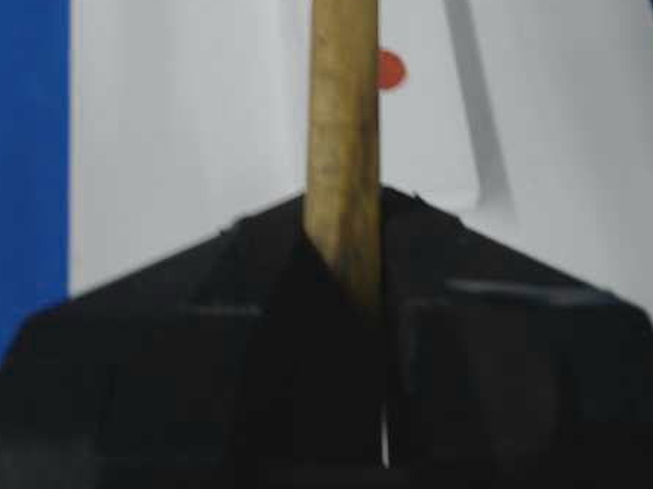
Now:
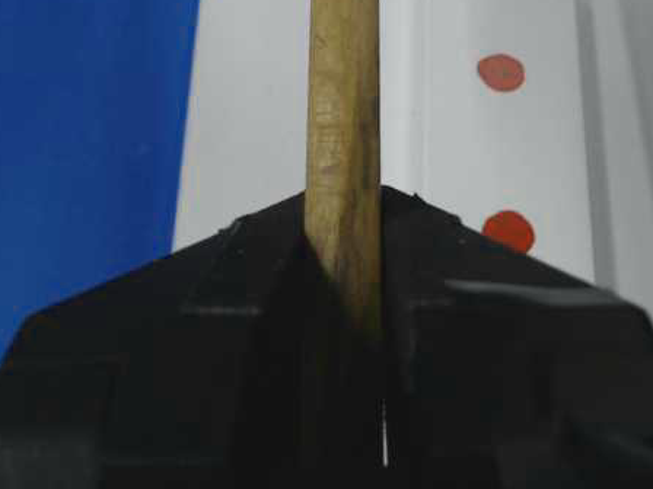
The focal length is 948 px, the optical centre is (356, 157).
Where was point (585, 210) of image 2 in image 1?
out of view
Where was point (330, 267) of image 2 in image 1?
moved
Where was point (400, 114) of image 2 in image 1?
out of view
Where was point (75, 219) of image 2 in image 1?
out of view
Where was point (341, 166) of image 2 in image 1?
moved
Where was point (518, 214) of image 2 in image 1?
out of view
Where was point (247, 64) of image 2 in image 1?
out of view
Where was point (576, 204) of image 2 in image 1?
out of view
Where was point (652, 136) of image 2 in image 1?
out of view
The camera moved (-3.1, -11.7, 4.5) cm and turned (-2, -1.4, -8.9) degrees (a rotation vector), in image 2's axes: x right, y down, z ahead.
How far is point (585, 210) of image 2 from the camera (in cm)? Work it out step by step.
In image 1: out of view, so can't triangulate
Depth ≈ 31.9 cm
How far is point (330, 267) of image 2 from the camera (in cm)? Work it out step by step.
In image 1: it moved, so can't triangulate
Depth ≈ 12.6 cm
